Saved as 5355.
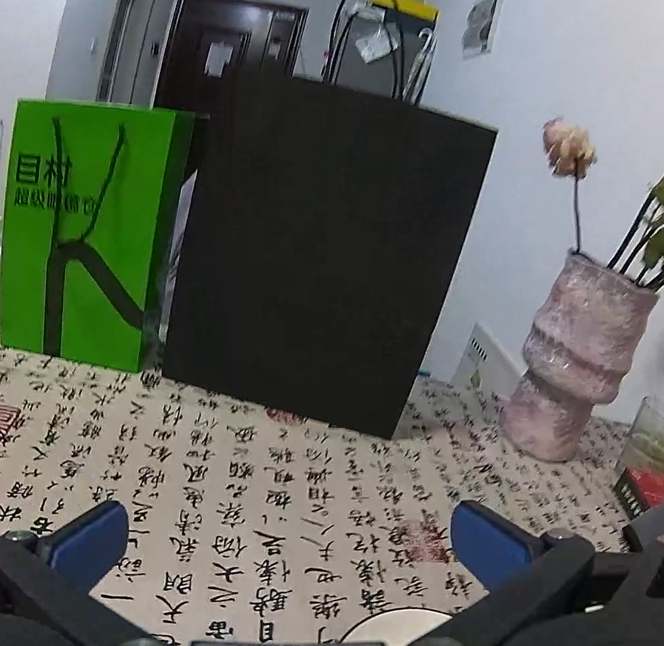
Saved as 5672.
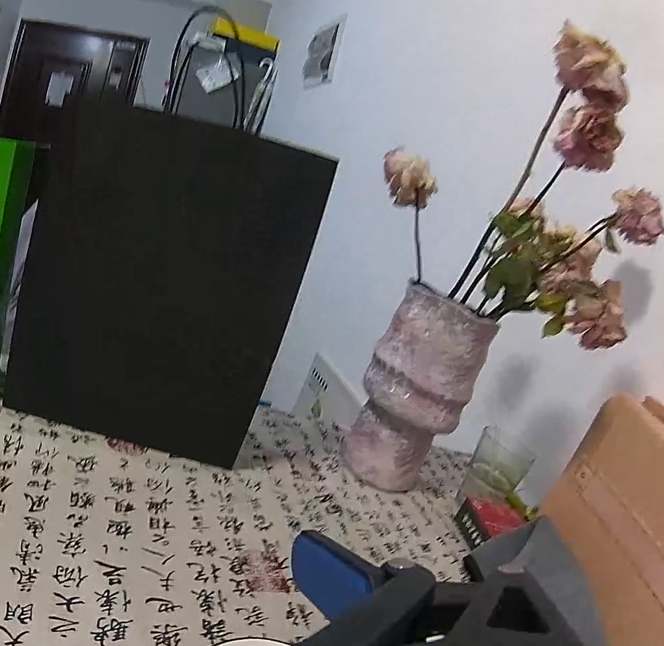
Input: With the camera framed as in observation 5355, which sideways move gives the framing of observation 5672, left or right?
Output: right
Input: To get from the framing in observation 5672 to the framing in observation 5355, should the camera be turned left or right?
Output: left
